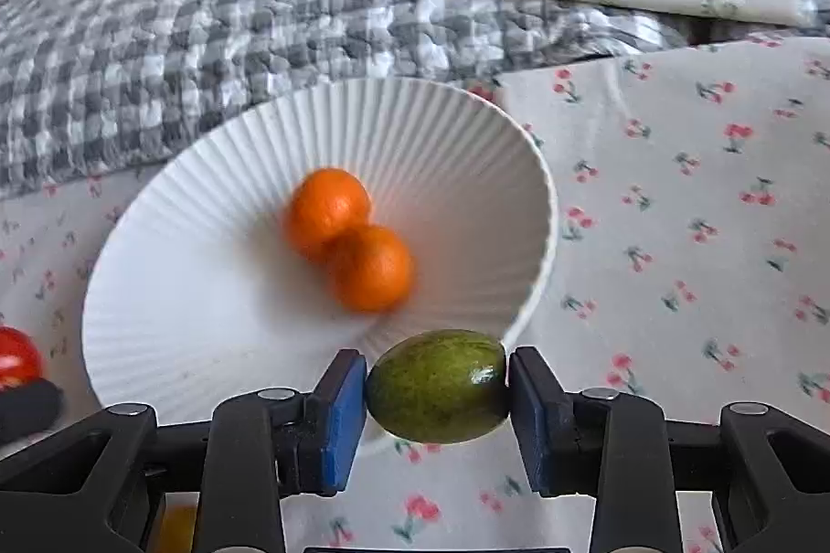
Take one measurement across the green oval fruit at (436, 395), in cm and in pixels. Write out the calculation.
True size ≈ 2.3 cm
Edge pixels: (434, 332), (439, 443)
Apparent size = √((439 - 434)² + (443 - 332)²) = 111 px
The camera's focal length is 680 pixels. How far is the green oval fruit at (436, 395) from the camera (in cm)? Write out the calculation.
Depth = focal length × true size / apparent size = 680 × 2.3 / 111 = 14.1 cm
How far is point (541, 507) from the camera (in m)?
0.22
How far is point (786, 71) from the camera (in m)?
0.31
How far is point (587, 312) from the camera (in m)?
0.27
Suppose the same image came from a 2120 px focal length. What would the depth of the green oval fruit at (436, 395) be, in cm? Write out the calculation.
Depth = focal length × true size / apparent size = 2120 × 2.3 / 111 = 43.9 cm
